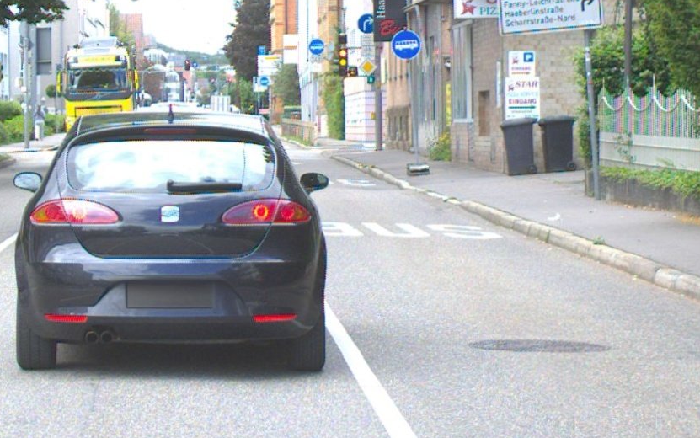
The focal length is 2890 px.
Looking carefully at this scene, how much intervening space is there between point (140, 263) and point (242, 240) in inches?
21.6

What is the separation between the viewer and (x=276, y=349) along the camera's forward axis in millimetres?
15281

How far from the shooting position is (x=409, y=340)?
18690mm

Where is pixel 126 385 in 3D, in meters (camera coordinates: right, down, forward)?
(-1.20, 0.89, 15.56)

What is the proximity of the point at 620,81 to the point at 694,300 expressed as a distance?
2541cm

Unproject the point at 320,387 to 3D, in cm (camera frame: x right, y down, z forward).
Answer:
(-16, 90, 1562)

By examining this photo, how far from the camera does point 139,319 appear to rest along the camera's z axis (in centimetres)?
1505

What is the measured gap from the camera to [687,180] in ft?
119

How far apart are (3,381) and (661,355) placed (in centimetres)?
439

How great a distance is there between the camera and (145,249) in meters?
15.0

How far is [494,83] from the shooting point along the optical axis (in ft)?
205

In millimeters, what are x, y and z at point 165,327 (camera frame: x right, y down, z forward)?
(-964, 561, 15064)

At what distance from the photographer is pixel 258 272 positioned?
1503 cm

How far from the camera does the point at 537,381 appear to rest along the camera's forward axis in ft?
52.8

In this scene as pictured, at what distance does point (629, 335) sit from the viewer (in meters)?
19.5
